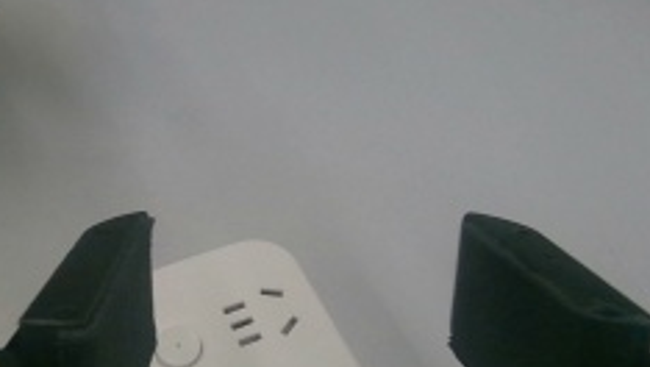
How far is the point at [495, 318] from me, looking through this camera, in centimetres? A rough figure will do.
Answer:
9 cm.
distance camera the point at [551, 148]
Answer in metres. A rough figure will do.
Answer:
0.33 m.
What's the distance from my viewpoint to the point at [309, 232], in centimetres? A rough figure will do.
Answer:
27 cm.
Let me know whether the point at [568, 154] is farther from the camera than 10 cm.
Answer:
Yes.
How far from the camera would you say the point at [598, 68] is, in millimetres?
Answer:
388 mm.
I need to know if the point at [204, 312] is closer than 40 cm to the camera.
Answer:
Yes.
